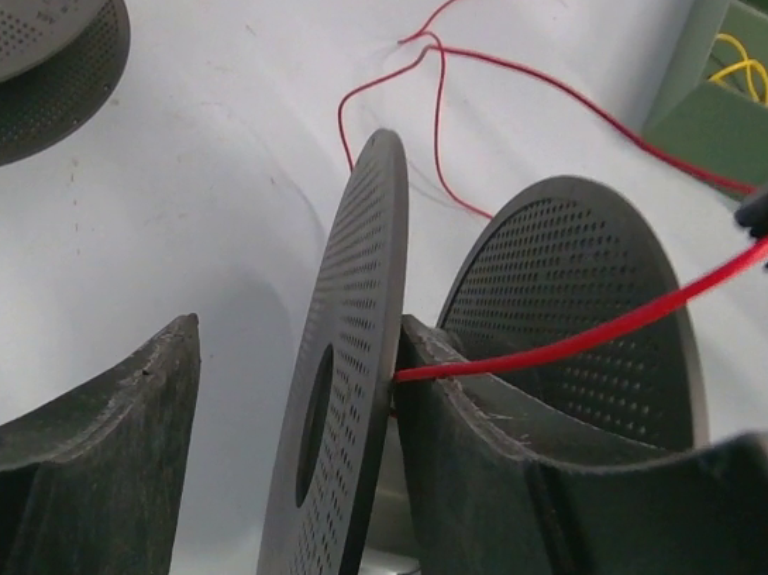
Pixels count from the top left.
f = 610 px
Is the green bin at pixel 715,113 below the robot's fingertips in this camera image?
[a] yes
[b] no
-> [b] no
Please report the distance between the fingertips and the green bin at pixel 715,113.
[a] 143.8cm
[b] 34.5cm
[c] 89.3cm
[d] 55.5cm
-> [b] 34.5cm
